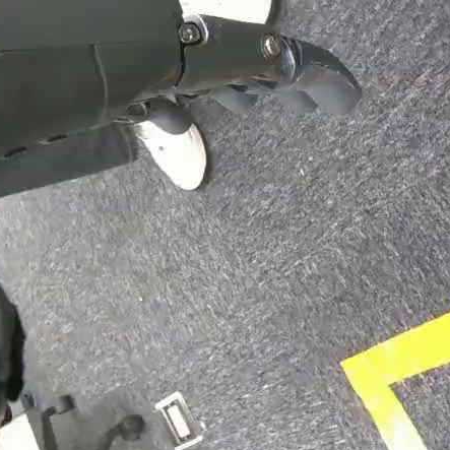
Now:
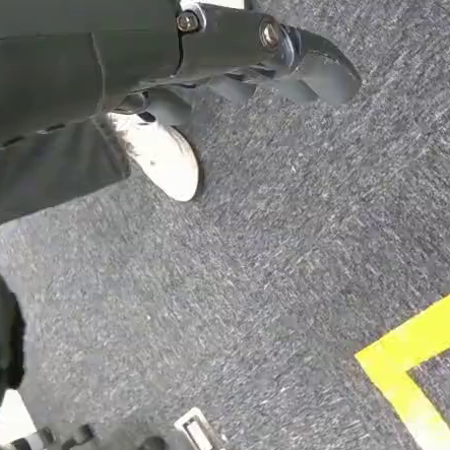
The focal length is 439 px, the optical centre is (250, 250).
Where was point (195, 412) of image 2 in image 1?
[177, 397]
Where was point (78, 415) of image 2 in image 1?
[61, 385]
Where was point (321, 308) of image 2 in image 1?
[313, 312]
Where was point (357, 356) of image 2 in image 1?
[342, 363]
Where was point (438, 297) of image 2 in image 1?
[429, 317]
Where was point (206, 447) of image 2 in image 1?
[184, 432]
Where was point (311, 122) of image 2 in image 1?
[325, 128]
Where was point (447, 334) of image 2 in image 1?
[433, 354]
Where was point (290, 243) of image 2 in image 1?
[289, 244]
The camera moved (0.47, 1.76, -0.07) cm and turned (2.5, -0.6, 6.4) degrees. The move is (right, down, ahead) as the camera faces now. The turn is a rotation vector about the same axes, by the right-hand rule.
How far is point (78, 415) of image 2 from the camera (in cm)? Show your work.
In image 1: (61, 385)
Lens distortion: small
With the camera's turn undone = (61, 385) rotated by (-2.5, 0.6, -6.4) degrees = (81, 426)
Parallax in y = 426 - 415 = 11 px
Pixels from centre = 426 - 250 = 176 px
Depth = (focal length × move down - pixels from centre × move ahead) / parallax = (439 × 1.76 - 176 × (-0.07)) / 11 = (772.64 - (-12.32)) / 11 = 784.96 / 11 = 71.4 cm
